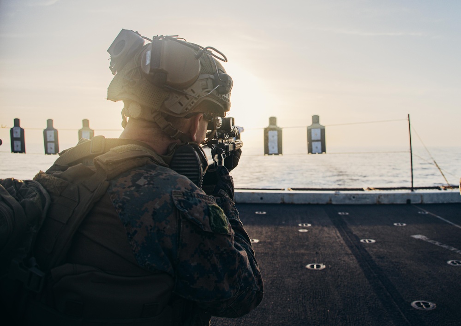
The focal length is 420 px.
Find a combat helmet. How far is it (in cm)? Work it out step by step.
Location: (167, 78)
Opposite edges: (110, 66), (230, 92)
Span in pixels = sqrt((230 - 110)**2 + (92 - 66)**2) = 123 px
Real span ~ 26.9 cm
Depth = focal length * real span / span in pixels = 420 * 26.9 / 123 = 91.9 cm
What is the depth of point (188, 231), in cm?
71.6
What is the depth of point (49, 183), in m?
0.75
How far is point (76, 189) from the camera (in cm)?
73.8
